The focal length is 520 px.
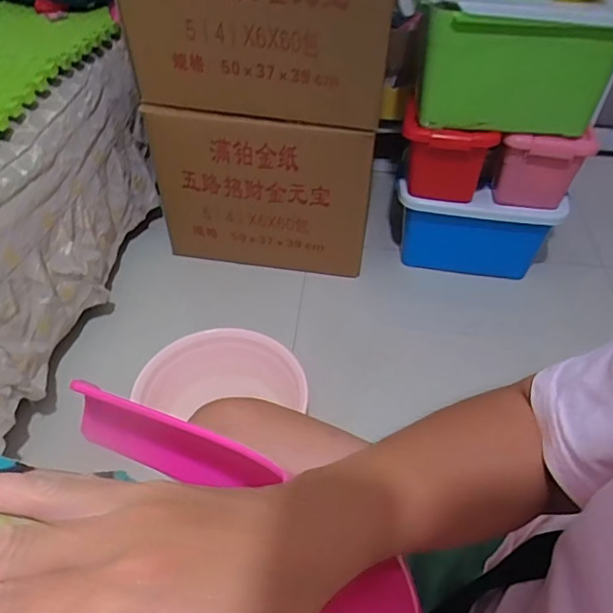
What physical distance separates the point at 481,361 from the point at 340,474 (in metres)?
1.342

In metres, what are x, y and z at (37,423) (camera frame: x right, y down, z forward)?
(-0.546, 0.239, 1.056)

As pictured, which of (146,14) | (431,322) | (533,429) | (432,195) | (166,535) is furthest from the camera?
(431,322)

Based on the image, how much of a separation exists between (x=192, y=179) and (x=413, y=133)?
52.1 centimetres

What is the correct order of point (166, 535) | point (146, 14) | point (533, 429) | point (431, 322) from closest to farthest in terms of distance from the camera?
point (166, 535), point (533, 429), point (146, 14), point (431, 322)

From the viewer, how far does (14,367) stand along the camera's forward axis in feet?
3.031

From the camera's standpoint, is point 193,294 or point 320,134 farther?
point 193,294

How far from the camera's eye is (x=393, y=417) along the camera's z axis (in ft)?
4.800

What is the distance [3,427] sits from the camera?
90.1 centimetres

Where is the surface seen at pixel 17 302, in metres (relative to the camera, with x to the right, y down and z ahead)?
(-0.523, -0.005, 0.957)

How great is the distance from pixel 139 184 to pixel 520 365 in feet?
3.896

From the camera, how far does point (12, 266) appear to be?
36.75 inches

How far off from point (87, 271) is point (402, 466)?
104.4 centimetres

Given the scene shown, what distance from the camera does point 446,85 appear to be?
107.2cm

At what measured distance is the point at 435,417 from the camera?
12.73 inches

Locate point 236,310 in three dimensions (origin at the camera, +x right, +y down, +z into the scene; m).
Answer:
(-0.189, 0.012, 1.422)

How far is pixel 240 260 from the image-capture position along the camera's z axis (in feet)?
4.586

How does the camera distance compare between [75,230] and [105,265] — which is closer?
[75,230]

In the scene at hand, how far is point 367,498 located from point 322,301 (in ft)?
3.744

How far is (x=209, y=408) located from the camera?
1.763ft

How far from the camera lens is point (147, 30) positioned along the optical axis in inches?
42.12

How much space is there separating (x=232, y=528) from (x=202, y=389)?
89.4 centimetres

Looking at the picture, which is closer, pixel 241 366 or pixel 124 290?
pixel 241 366
